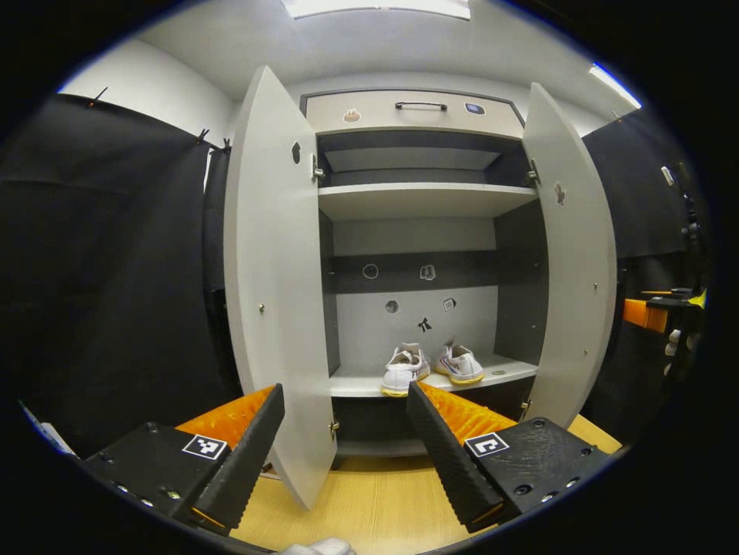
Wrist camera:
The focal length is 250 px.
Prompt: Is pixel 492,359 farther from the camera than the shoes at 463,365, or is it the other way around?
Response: pixel 492,359

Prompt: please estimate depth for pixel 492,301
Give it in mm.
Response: 688 millimeters

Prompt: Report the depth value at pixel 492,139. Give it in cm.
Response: 41.7 centimeters

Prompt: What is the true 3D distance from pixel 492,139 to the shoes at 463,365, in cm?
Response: 54.3 centimeters

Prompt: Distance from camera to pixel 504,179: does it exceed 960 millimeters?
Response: nope

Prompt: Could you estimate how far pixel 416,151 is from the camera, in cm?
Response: 52.3 centimeters

